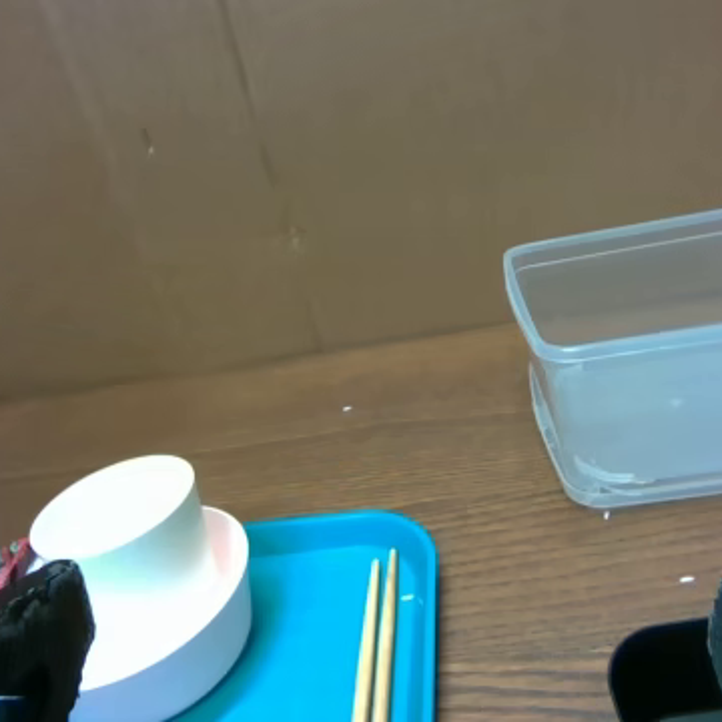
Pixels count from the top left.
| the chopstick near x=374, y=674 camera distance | 0.297 m. |
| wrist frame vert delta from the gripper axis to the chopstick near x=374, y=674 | 0.184 m down. |
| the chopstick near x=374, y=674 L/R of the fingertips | Left. |
